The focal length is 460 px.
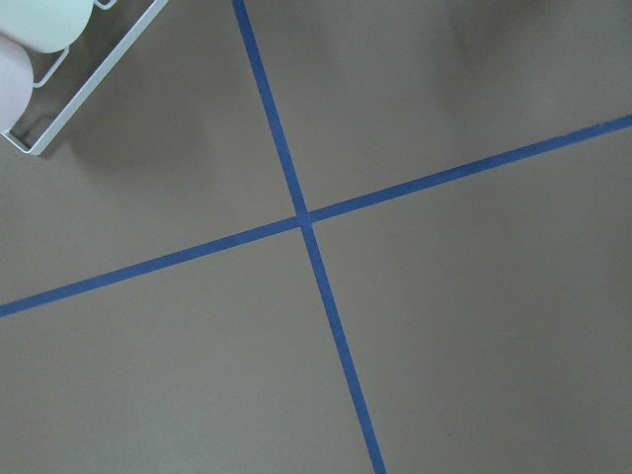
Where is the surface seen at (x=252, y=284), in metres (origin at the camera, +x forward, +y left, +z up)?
(0.398, 0.056, -0.039)

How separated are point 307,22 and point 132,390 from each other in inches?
13.86

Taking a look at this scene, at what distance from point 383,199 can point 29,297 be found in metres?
0.320

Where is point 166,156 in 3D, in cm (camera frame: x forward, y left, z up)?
(39.4, 12.9, 7.1)

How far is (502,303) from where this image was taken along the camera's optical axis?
1.304ft

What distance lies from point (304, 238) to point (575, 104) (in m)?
0.257

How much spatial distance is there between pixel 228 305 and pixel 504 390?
25.1 centimetres

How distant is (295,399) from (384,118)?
25.6cm

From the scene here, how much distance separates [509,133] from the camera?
0.392 m

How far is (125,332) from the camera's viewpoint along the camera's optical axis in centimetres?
40.1

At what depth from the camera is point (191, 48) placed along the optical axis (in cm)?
39.0

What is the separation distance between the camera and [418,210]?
39.5 cm

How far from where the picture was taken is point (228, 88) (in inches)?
15.41

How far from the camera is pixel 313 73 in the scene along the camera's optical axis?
391 millimetres

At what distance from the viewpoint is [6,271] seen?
39.9cm

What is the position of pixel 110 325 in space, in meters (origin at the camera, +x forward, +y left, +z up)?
(0.400, 0.180, -0.075)

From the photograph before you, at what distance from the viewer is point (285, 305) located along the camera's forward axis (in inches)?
15.70

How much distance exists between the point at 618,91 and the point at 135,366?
47.9 cm
